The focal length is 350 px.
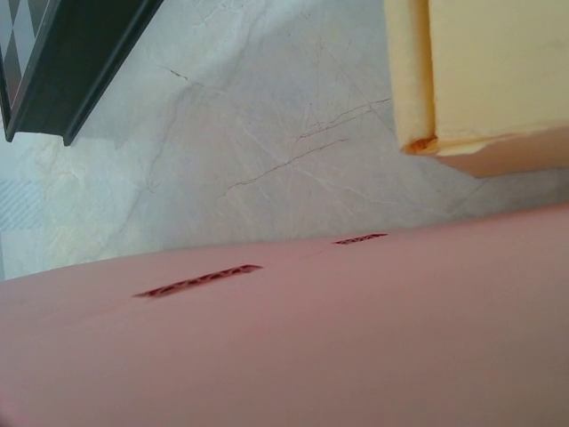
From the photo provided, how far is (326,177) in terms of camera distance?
0.403ft

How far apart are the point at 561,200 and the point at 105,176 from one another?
0.848ft

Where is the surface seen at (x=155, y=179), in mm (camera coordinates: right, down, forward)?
(-73, -21, 203)

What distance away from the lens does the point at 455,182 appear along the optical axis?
9.4 cm

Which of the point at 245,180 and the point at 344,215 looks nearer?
the point at 344,215

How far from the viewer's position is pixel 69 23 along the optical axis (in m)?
0.188

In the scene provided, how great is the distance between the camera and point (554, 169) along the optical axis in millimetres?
80

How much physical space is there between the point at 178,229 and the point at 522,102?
0.555 feet

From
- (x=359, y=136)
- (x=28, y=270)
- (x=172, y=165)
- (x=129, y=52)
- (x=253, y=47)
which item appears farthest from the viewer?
(x=28, y=270)

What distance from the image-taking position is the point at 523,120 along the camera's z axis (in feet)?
0.161

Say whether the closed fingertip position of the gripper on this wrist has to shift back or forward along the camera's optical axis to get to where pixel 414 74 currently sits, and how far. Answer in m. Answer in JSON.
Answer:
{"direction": "back", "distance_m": 0.034}

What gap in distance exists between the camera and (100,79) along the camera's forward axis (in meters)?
0.234

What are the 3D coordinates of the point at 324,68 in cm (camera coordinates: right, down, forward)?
(1.5, -5.0, 12.0)

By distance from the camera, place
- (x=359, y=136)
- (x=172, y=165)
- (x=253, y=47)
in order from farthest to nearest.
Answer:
(x=172, y=165)
(x=253, y=47)
(x=359, y=136)

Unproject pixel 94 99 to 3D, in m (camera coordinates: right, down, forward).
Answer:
(-0.134, -0.083, 0.249)

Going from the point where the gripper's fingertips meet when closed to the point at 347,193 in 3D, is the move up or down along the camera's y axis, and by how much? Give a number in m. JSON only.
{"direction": "up", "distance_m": 0.042}

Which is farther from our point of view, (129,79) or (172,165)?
(129,79)

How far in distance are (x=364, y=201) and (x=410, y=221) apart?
16 mm

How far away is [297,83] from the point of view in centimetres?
12.9

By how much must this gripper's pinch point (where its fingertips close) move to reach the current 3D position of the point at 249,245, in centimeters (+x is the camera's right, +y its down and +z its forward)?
(-1.4, -2.3, 5.0)

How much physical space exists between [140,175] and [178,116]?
5.4 centimetres

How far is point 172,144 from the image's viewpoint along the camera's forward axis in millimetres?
189

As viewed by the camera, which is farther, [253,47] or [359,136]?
[253,47]

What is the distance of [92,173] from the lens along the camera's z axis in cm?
26.7

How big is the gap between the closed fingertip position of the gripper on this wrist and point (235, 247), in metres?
0.061

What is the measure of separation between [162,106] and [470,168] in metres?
0.167

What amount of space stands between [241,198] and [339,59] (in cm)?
6.9
